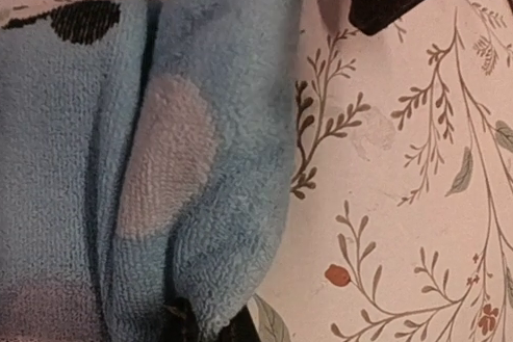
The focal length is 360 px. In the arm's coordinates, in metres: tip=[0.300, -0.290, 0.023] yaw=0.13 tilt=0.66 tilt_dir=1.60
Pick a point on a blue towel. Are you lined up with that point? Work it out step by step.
Blue towel: at (87, 156)
Where the gripper would land, going straight down: (209, 312)
Error right in the image ≈ -0.037 m
Error up in the image ≈ 0.046 m
Image right, in the arm's axes = (cos(yaw), sin(yaw)) = (cos(0.13), sin(0.13)) = (0.992, 0.130)
Image up, in the arm's axes = (-sin(yaw), cos(yaw)) = (-0.130, 0.992)
Move = error right × image right + error up × image up = -0.037 × (0.992, 0.130) + 0.046 × (-0.130, 0.992) = (-0.043, 0.041) m
Goal = tip + move = (0.300, -0.290) + (-0.043, 0.041) = (0.257, -0.249) m
Length of the move = √((-0.043)² + 0.041²) = 0.059 m
Lined up (within 0.02 m)? 0.059 ≥ 0.02, so no
